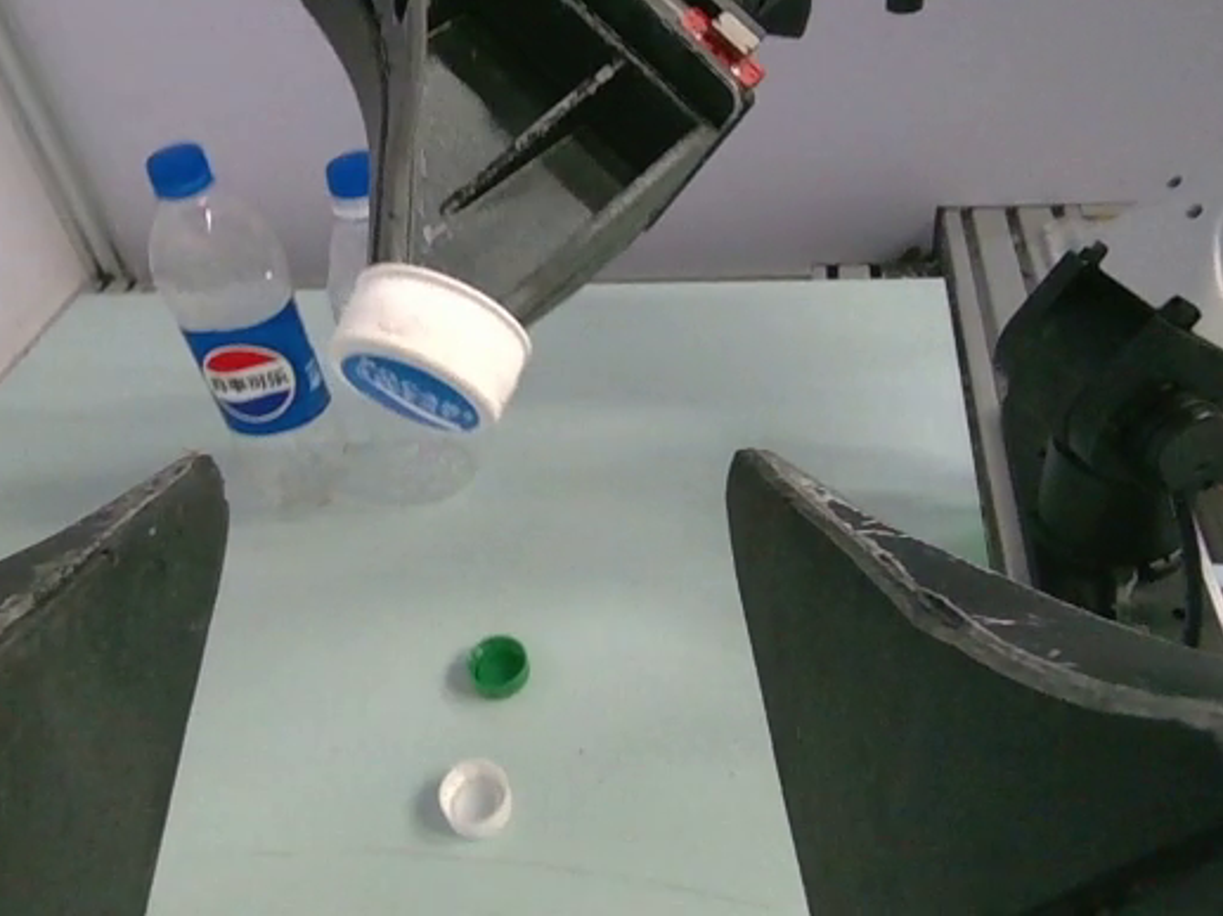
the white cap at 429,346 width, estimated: 30 millimeters.
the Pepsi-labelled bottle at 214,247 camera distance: 517 millimeters.
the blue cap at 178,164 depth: 502 millimeters.
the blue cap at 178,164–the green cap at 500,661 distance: 293 millimeters.
